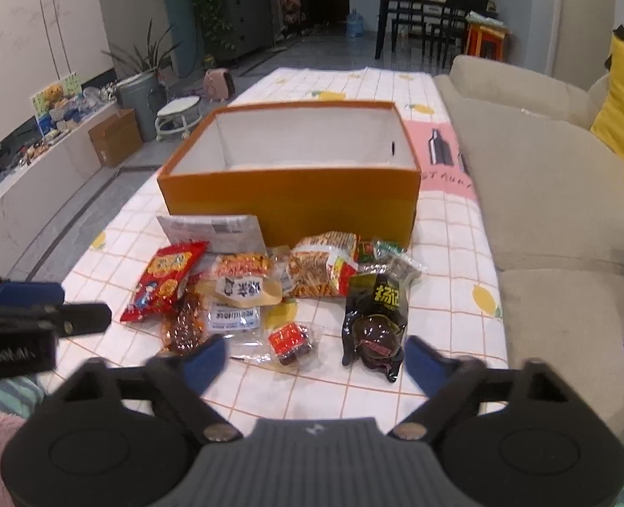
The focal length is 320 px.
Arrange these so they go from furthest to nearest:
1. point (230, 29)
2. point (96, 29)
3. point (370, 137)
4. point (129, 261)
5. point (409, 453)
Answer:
1. point (230, 29)
2. point (96, 29)
3. point (370, 137)
4. point (129, 261)
5. point (409, 453)

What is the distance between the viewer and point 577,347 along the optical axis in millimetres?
267

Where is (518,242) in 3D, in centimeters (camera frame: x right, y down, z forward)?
(29.5, -1.7, 39.4)

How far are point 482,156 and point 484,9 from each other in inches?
110.50

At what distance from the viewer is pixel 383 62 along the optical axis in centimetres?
269.4

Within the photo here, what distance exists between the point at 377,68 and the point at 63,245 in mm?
2729

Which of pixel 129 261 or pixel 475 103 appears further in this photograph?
pixel 475 103

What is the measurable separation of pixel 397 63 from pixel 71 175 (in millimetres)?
2903

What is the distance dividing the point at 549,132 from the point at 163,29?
8.891 feet

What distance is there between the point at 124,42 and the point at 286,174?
232.3 centimetres

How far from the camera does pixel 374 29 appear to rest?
3.884 meters

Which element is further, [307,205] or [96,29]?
[96,29]

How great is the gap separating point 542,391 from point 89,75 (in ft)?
7.648

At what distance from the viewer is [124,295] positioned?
0.355m

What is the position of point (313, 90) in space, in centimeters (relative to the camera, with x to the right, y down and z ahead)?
(0.4, -46.0, 82.8)

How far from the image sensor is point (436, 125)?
63.2 centimetres

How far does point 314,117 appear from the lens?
1.538ft

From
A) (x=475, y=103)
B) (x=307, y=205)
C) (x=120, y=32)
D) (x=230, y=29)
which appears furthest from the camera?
(x=230, y=29)

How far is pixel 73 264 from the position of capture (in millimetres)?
978

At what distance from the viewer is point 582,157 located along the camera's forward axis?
0.553 m

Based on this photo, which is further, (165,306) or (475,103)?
(475,103)

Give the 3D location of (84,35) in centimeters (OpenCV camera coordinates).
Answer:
(-142.5, -138.0, 127.4)

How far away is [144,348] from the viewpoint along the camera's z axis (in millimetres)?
303
